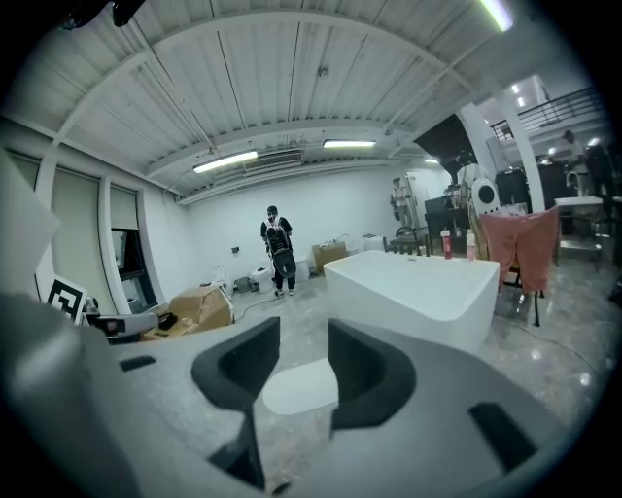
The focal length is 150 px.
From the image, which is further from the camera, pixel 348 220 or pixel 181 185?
pixel 348 220

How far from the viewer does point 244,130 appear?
6.080ft

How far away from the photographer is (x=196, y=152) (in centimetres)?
175.2

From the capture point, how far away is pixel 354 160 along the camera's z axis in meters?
3.469

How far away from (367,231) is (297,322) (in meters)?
3.351

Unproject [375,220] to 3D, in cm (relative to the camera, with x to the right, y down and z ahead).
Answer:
(215.1, -84.8, 402.3)

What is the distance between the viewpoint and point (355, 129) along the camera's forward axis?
243.5cm

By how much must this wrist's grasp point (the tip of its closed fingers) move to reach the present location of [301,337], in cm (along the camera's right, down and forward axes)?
(-0.3, 82.8, 123.1)

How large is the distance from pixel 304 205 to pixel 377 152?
8.637 feet

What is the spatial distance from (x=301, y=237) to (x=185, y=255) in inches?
111.01

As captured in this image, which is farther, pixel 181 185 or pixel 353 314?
pixel 181 185

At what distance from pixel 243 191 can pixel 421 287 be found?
3.896 metres

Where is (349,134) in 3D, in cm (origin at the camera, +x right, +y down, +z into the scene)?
(99.6, -244.2, 258.9)

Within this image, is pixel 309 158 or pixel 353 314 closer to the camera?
pixel 353 314

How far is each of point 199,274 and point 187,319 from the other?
260.9cm

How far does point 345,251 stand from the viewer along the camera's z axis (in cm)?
307.2

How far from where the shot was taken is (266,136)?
1983mm

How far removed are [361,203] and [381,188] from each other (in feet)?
3.191

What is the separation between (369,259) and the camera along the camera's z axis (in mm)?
1477

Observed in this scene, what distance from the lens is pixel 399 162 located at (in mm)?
3725

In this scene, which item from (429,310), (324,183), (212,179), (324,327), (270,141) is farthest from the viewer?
(324,183)

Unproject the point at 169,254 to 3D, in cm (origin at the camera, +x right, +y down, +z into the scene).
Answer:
(-262.8, 10.5, 230.7)

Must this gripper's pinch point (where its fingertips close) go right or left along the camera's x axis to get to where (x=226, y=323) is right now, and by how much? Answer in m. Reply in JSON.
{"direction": "left", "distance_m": 0.823}

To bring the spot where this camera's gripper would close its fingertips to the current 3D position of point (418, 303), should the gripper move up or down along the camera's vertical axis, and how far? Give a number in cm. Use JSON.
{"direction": "down", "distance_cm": 19.4}

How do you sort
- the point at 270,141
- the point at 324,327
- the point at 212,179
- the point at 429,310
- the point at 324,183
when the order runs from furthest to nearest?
1. the point at 324,183
2. the point at 212,179
3. the point at 270,141
4. the point at 324,327
5. the point at 429,310

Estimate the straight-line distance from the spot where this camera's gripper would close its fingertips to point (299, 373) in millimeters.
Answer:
1170

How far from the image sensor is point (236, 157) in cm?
211.1
